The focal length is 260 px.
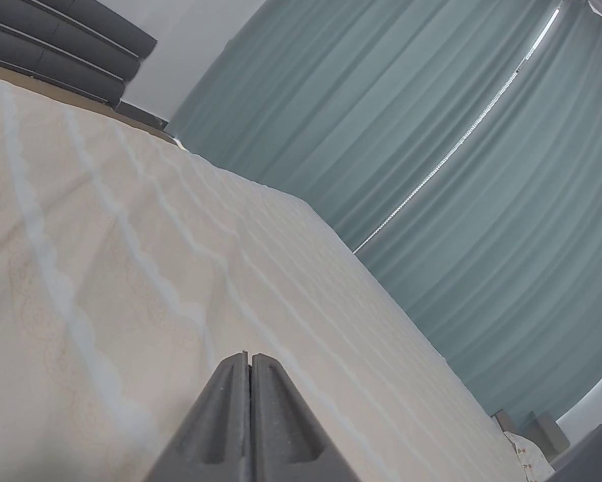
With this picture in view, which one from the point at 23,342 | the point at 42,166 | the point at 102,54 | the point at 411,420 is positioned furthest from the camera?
the point at 102,54

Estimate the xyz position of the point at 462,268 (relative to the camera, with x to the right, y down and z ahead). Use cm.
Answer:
(80.8, 14.1, 124.1)

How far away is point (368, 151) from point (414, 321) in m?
0.912

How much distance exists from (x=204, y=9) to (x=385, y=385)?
205.2cm

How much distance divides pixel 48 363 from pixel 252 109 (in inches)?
69.80

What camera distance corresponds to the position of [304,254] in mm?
540

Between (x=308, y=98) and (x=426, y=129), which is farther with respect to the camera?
(x=308, y=98)

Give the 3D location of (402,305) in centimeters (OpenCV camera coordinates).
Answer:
(52.5, 32.8, 133.0)

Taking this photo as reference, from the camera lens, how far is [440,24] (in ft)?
3.922

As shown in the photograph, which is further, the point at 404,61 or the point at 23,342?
the point at 404,61

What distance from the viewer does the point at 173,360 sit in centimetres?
13.9

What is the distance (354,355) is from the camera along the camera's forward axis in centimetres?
35.4

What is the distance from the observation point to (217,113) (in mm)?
1660

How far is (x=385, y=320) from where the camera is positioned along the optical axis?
663 millimetres

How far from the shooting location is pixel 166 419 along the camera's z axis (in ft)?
0.356

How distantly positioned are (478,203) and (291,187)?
1.002 meters

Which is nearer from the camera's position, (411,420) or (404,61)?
(411,420)

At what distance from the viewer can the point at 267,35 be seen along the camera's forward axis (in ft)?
4.981

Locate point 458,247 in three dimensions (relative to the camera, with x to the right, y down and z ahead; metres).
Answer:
(0.785, 0.039, 1.244)

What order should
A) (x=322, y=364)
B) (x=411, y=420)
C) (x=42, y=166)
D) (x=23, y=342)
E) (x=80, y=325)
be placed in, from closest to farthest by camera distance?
1. (x=23, y=342)
2. (x=80, y=325)
3. (x=42, y=166)
4. (x=322, y=364)
5. (x=411, y=420)

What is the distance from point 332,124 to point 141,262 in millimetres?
1461

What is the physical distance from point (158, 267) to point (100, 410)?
11.9cm

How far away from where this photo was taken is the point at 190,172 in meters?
0.389
